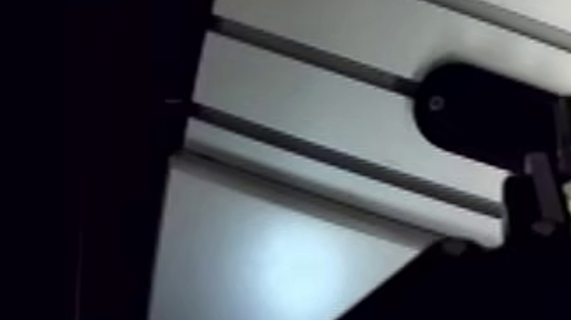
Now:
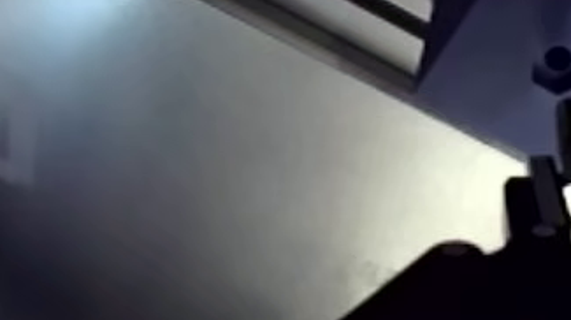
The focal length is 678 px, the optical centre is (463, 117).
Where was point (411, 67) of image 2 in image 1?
out of view
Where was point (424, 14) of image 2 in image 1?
out of view
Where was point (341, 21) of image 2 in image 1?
out of view
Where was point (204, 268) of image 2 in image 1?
out of view
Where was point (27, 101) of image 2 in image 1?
out of view
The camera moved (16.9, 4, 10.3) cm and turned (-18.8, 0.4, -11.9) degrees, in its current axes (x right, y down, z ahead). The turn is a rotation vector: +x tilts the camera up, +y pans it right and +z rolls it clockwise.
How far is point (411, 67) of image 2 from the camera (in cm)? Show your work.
Same point in image 1: out of view, so can't triangulate
Depth by eye ≈ 31.4 cm
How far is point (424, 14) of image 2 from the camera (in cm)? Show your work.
Same point in image 1: out of view, so can't triangulate
Depth by eye ≈ 29.5 cm
